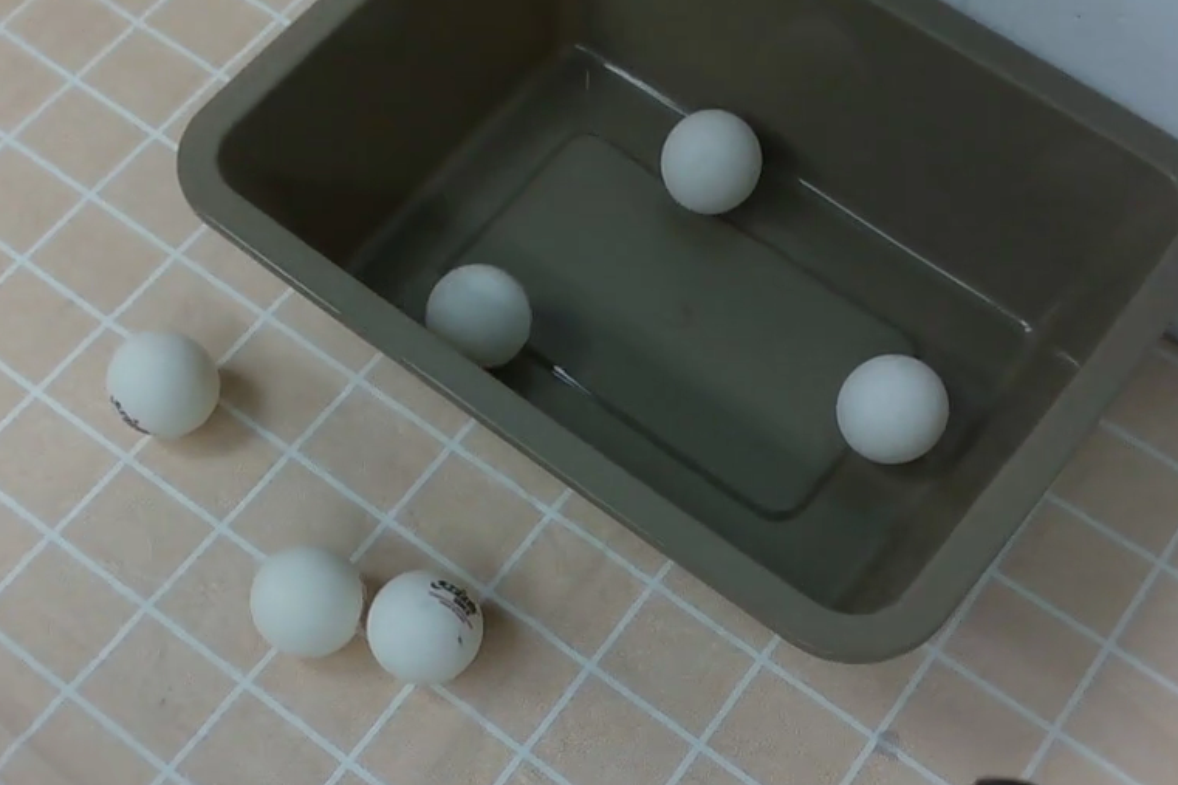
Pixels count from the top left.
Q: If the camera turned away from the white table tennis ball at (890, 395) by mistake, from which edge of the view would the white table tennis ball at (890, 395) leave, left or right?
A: right
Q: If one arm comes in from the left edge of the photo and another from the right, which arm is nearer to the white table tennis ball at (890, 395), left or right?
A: right
